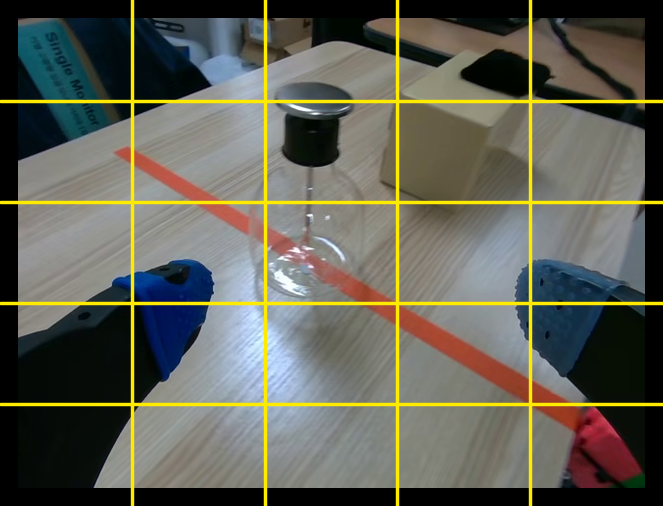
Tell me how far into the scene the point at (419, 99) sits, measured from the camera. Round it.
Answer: 36 centimetres.
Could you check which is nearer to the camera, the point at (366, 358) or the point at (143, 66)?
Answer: Closer: the point at (366, 358)
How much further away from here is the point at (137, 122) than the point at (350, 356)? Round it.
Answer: Just about 22 centimetres.
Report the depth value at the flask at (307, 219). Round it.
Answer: Somewhere near 28 centimetres.
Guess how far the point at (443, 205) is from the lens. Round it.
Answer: 41 centimetres, roughly.
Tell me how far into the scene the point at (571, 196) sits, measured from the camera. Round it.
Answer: The depth is 45 centimetres.
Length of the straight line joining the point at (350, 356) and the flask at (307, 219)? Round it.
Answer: Estimated: 11 centimetres.
